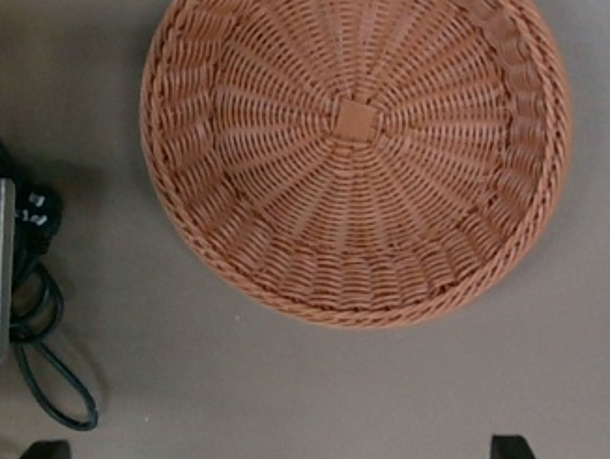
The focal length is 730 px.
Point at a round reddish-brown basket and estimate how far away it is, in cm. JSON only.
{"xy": [354, 92], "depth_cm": 52.1}
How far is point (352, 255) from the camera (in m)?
0.56
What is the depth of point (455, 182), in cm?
53.7
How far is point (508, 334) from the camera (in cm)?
58.6
